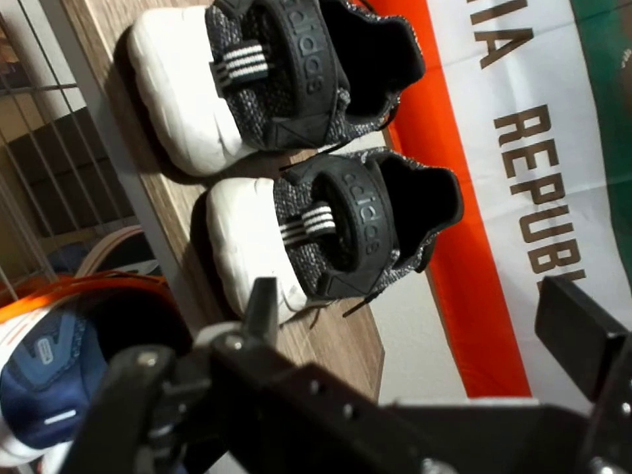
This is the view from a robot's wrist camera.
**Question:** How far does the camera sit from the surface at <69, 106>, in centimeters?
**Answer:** The surface at <69, 106> sits about 89.2 cm away.

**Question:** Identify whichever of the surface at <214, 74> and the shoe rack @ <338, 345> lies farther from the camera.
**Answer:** The more distant is the shoe rack @ <338, 345>.

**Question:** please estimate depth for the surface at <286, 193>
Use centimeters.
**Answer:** The camera is 24.0 cm from the surface at <286, 193>.

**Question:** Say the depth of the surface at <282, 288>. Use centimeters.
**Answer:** The depth is 23.9 cm.

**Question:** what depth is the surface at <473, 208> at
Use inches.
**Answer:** Close to 32.2 in.

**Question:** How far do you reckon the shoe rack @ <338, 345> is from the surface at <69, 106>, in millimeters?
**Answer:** approx 746 mm

